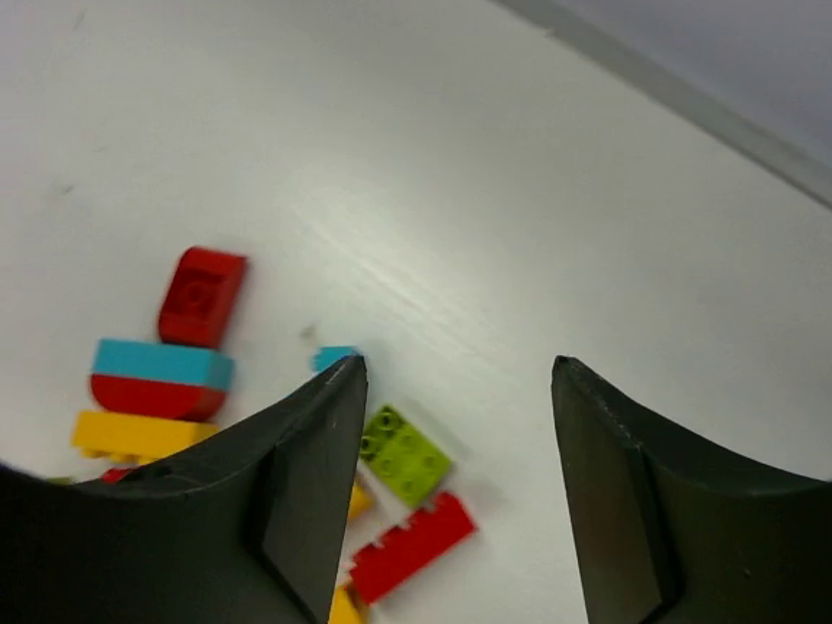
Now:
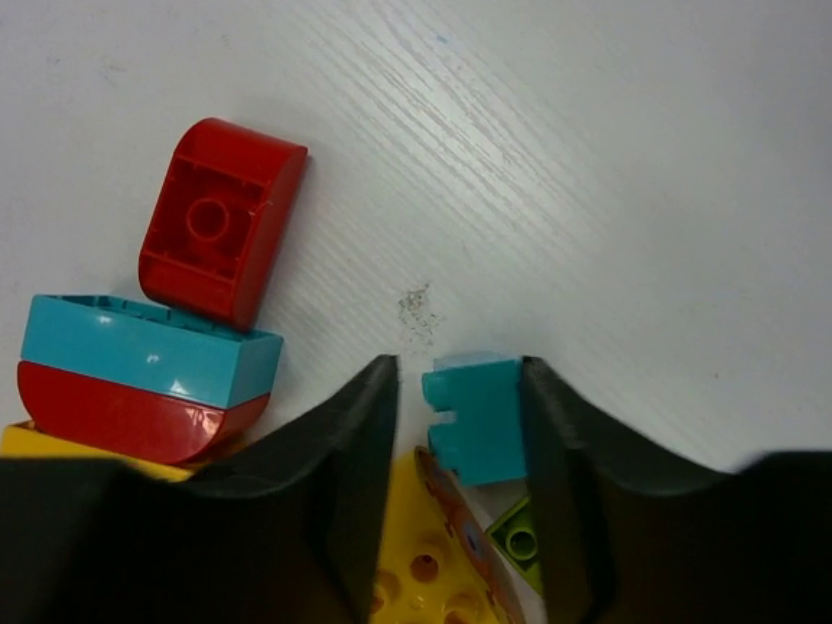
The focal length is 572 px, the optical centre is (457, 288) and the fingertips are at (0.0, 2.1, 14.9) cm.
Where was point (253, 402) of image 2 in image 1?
[218, 394]
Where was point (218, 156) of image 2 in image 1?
[201, 263]
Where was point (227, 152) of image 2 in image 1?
[205, 261]
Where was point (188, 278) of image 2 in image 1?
[183, 325]
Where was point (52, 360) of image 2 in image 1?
[109, 371]
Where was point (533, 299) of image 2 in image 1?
[375, 328]
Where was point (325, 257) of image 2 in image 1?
[257, 315]
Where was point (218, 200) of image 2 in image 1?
[200, 284]
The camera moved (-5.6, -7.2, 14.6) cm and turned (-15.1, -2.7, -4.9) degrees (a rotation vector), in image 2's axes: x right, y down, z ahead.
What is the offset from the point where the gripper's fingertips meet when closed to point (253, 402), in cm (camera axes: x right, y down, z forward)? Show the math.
Match in image 1: (218, 394)
Lens distortion: small
Without the rotation = (218, 394) rotated by (15.1, 2.7, 4.9) degrees = (250, 223)
Shift in y = 223 - 402 = -179 px
Pixels from centre = 223 - 288 = -65 px
Depth = (focal length × move down - pixels from centre × move ahead) / shift = (572 × (-7.2) - (-65) × 14.6) / (-179) = (-4118.4 - (-949)) / (-179) = -3169.4 / (-179) = 17.7 cm
Right of the camera = (x - centre x) × depth / focal length = (253 - 457) × 17.7 / 572 = -6.3 cm
Down from the camera = (y - centre y) × depth / focal length = (402 - 288) × 17.7 / 572 = 3.5 cm
Offset = (right, down, depth) - fingertips = (-6.3, 3.5, 17.7) - (0.0, 2.1, 14.9) = (-6.3, 1.4, 2.8) cm
If I closed now, would that point be between the fingertips? no
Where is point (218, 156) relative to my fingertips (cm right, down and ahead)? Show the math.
Match in image 1: (201, 263)
Lens distortion: small
Without the rotation = (201, 263) rotated by (15.1, 2.7, 4.9) degrees = (230, 87)
Shift in y = 87 - 156 = -69 px
Pixels from centre = 87 - 288 = -201 px
Depth = (focal length × move down - pixels from centre × move ahead) / shift = (572 × (-7.2) - (-201) × 14.6) / (-69) = (-4118.4 - (-2934.6)) / (-69) = -1183.8 / (-69) = 17.2 cm
Right of the camera = (x - centre x) × depth / focal length = (218 - 457) × 17.2 / 572 = -7.2 cm
Down from the camera = (y - centre y) × depth / focal length = (156 - 288) × 17.2 / 572 = -4.0 cm
Offset = (right, down, depth) - fingertips = (-7.2, -4.0, 17.2) - (0.0, 2.1, 14.9) = (-7.2, -6.1, 2.3) cm
If I closed now, would that point be between the fingertips? no
